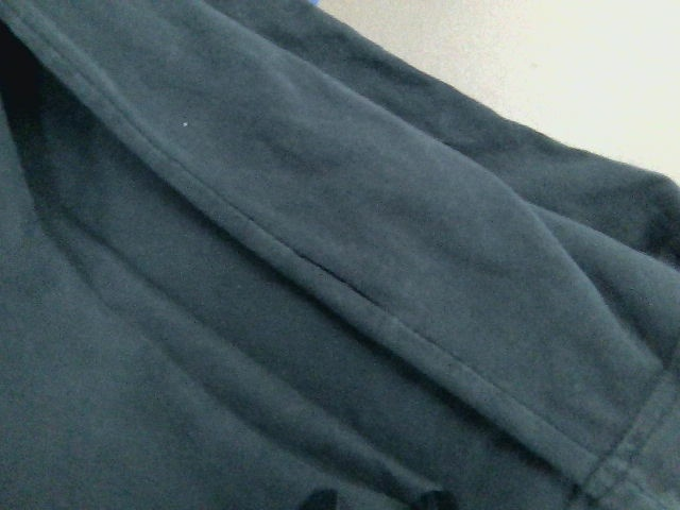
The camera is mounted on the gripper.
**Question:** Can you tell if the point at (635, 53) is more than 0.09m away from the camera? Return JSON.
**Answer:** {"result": true}

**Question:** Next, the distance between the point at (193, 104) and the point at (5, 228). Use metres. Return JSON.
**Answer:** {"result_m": 0.08}

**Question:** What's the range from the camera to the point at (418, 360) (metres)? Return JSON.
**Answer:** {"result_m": 0.15}

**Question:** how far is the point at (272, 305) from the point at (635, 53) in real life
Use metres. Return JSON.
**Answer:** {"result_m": 0.16}

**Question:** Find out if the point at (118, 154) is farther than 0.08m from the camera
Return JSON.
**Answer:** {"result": true}

